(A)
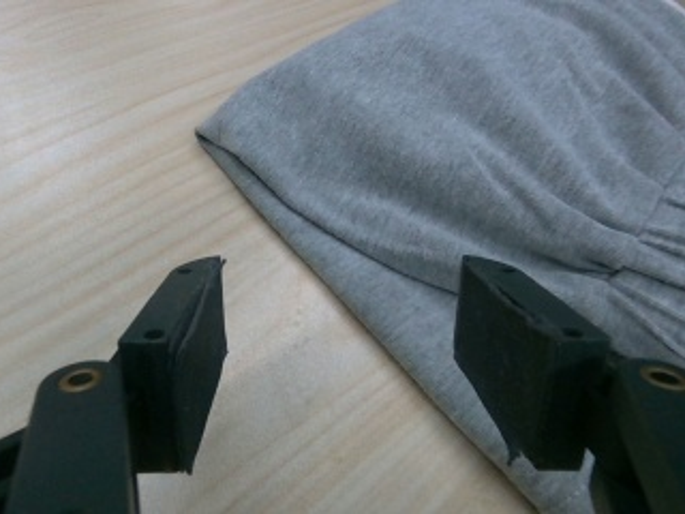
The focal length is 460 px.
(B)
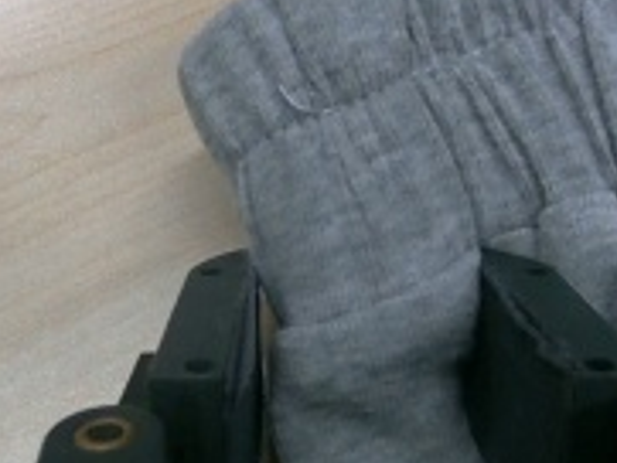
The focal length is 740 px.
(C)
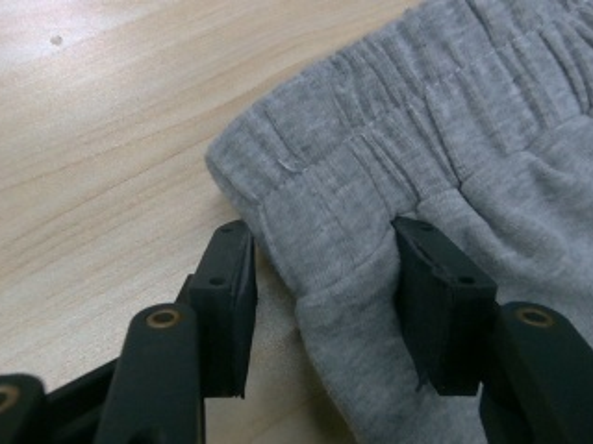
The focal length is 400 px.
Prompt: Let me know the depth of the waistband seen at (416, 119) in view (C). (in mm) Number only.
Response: 114

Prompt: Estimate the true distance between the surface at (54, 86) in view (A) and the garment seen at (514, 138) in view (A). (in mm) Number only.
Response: 179

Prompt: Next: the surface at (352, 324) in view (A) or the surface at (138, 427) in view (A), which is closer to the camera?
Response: surface at (138, 427) in view (A)

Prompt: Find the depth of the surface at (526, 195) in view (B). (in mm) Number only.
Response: 89

